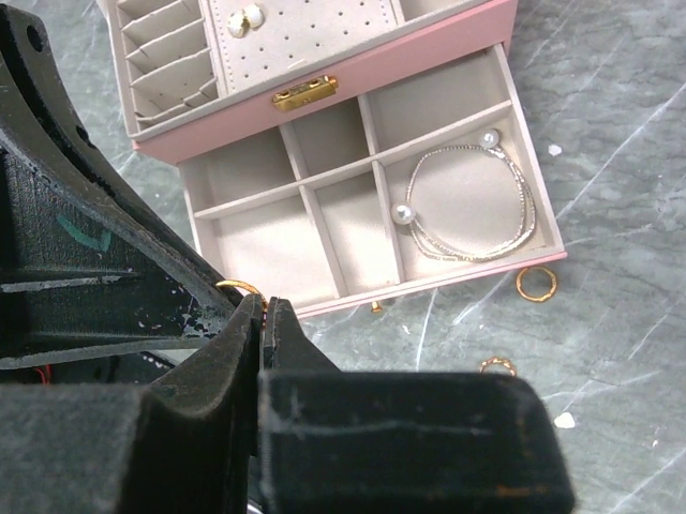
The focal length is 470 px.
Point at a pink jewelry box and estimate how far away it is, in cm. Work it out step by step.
Position in the image: (296, 174)
Edge pixels: (176, 164), (517, 97)
Size in pixels = √((517 - 176)² + (164 - 97)²) = 348 px
Actual size ≈ 22.0 cm
Depth = focal length · actual size / size in pixels = 470 · 22.0 / 348 = 29.7 cm
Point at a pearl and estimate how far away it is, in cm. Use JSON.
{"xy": [403, 211], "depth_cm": 28.8}
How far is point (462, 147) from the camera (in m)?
0.287
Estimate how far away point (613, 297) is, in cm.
26.2
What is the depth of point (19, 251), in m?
0.137
